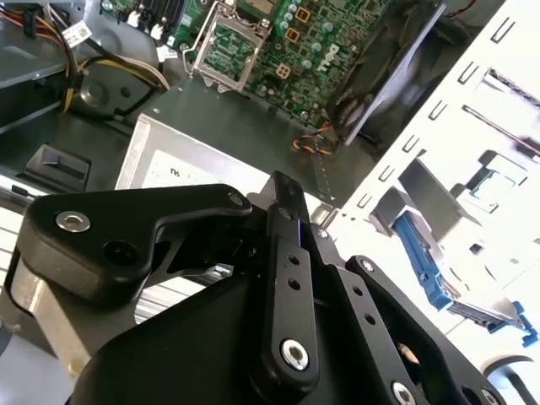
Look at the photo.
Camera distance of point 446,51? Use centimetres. Somewhere near 18.3 centimetres.
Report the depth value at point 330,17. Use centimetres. It's roughly 29.7 centimetres from the lens.
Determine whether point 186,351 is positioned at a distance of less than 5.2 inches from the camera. Yes.
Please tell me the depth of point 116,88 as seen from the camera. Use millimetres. Approximately 341 millimetres.
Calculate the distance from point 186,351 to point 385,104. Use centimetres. Straight line: 18.1 centimetres.
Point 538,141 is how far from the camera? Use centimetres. 35.9 centimetres from the camera.
